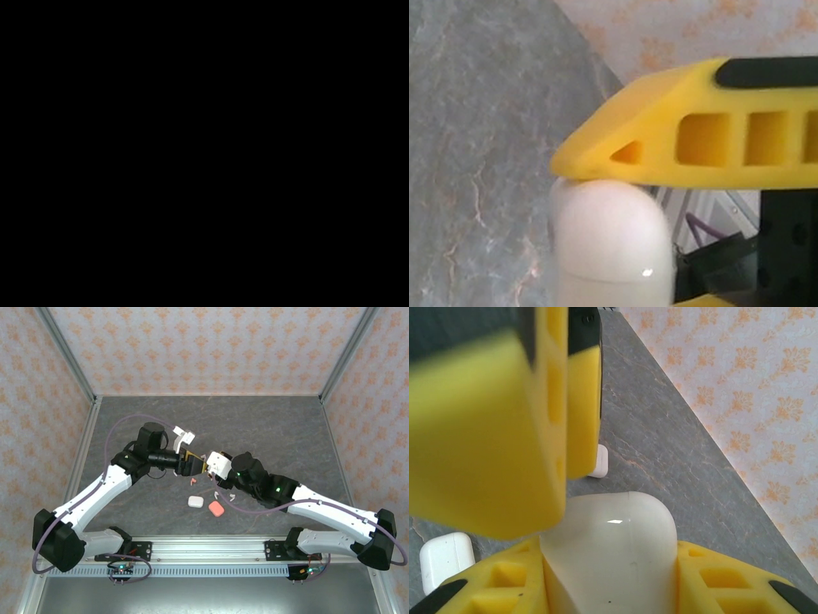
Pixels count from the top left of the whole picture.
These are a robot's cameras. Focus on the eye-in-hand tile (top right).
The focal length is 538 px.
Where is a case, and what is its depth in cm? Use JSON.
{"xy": [609, 280], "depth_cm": 9.0}
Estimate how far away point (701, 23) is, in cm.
66.5
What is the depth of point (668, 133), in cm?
10.5
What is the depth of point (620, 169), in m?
0.106
